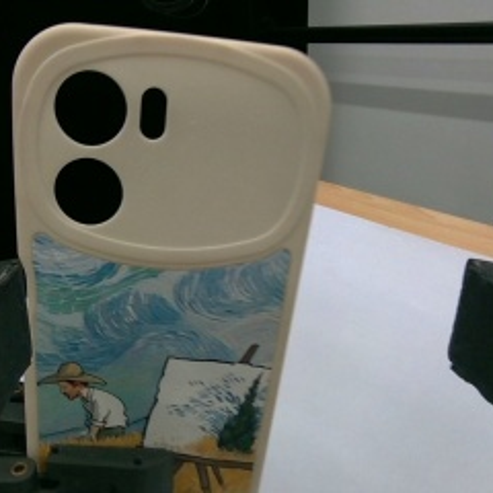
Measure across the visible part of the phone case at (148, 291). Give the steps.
True span ≈ 12.6 cm
Edge pixels: (130, 447), (178, 35)
Span in the image = √((178 − 130)² + (447 − 35)²) = 415 px
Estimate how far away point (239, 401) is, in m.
0.144
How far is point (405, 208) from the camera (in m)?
0.552
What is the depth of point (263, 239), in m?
0.126
